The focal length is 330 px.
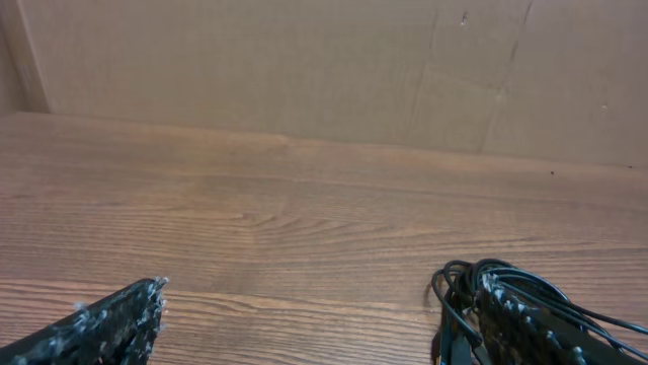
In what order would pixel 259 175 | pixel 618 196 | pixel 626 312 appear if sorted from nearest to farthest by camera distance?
1. pixel 626 312
2. pixel 259 175
3. pixel 618 196

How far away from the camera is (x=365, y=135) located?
61.2 centimetres

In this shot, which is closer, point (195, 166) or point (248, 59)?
point (195, 166)

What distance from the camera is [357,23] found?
1.718ft

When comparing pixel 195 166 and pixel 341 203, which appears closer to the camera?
pixel 341 203

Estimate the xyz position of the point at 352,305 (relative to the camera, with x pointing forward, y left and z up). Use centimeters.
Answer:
(29.6, -2.5, -11.0)

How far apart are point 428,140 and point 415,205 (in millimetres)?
214

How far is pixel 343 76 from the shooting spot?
1.843ft

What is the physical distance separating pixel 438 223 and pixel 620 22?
0.463 m

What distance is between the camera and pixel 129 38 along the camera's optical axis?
1.745 ft

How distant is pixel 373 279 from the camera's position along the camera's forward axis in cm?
32.6

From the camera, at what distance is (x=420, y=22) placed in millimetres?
523

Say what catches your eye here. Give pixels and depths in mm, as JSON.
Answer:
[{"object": "brown cardboard wall", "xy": [303, 61], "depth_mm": 550}]

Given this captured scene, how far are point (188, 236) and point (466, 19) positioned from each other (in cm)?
51.8

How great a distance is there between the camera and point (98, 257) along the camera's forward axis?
0.318 metres

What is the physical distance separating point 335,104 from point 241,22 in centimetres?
20.2

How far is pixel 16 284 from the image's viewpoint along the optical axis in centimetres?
28.4

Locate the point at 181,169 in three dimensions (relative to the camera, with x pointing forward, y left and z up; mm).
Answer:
(474, 207, 20)
